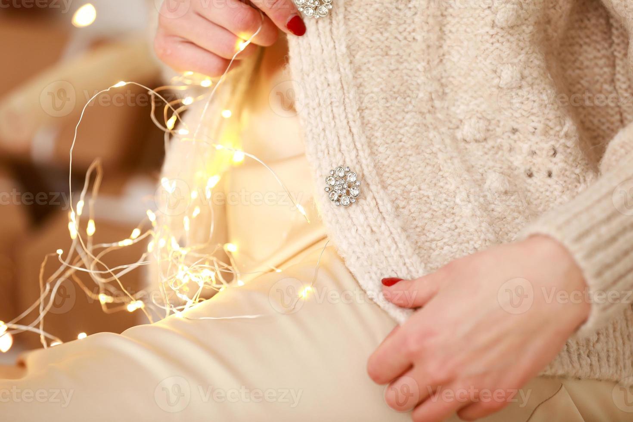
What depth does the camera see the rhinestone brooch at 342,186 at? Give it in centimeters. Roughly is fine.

45 centimeters.

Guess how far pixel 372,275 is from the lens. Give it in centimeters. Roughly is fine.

44 centimeters.

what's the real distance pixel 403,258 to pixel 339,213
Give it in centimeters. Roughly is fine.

5 centimeters.

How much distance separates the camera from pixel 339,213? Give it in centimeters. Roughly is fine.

45 centimeters.

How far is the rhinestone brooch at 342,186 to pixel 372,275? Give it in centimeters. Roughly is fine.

6 centimeters.

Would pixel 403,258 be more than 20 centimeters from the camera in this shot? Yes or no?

Yes.

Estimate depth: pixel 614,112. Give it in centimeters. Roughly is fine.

49 centimeters.

